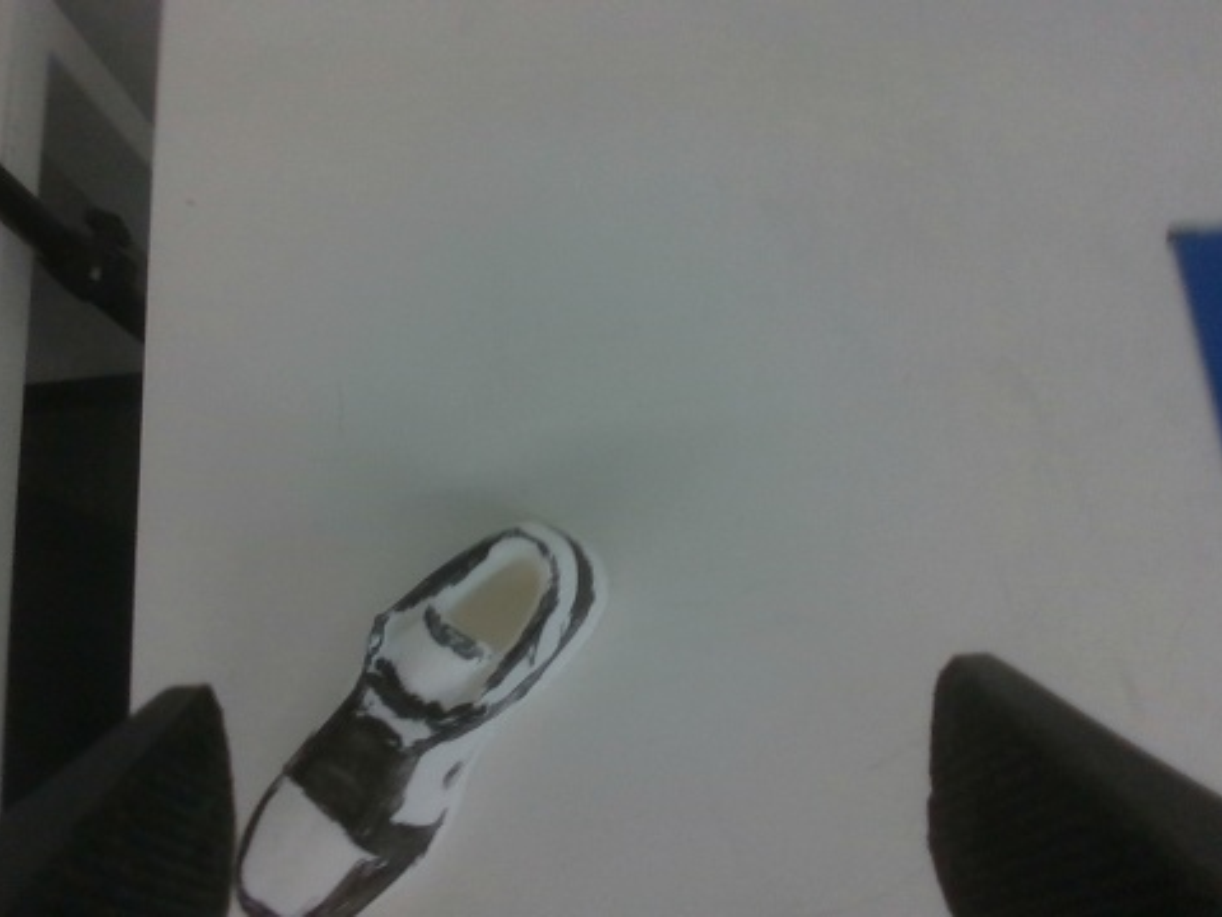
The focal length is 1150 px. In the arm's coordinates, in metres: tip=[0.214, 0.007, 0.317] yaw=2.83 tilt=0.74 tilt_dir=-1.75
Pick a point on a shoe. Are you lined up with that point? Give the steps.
Shoe: pixel (418, 727)
Spot straight below the gripper: (692, 838)
Gap right in the picture ≈ -0.077 m
Gap up in the picture ≈ 0.032 m
Picture right, in the arm's axes = (cos(yaw), sin(yaw)) = (cos(2.83), sin(2.83)) = (-0.952, 0.307)
Picture up, in the arm's axes = (-sin(yaw), cos(yaw)) = (-0.307, -0.952)
Move = gap right × picture right + gap up × picture up = -0.077 × (-0.952, 0.307) + 0.032 × (-0.307, -0.952) = (0.063, -0.054) m
Target = tip + move = (0.214, 0.007) + (0.063, -0.054) = (0.277, -0.047) m
Length of the move = √(0.063² + (-0.054)²) = 0.083 m
Lined up (within 0.02 m)? 0.083 ≥ 0.02, so no
